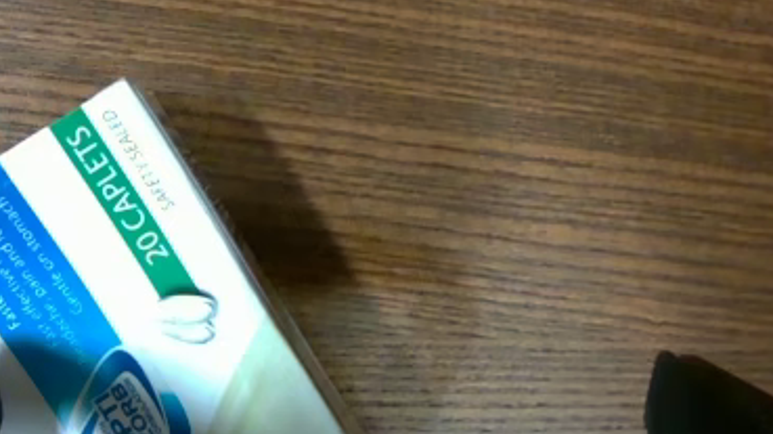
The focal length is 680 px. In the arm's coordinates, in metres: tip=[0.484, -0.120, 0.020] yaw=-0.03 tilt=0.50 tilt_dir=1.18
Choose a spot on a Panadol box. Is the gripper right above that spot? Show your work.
Panadol box: pixel (68, 263)
Where the gripper would land: (324, 358)
Gap right in the image ≈ -0.038 m
Gap up in the image ≈ 0.017 m
Image right, in the arm's axes = (cos(yaw), sin(yaw)) = (cos(-0.03), sin(-0.03)) = (1.000, -0.030)
Image up, in the arm's axes = (-sin(yaw), cos(yaw)) = (0.030, 1.000)
Move = gap right × image right + gap up × image up = -0.038 × (1.000, -0.030) + 0.017 × (0.030, 1.000) = (-0.037, 0.018) m
New position = tip + move = (0.484, -0.120) + (-0.037, 0.018) = (0.447, -0.102) m
Length of the move = √((-0.037)² + 0.018²) = 0.041 m
Lined up (within 0.02 m)? 0.041 ≥ 0.02, so no
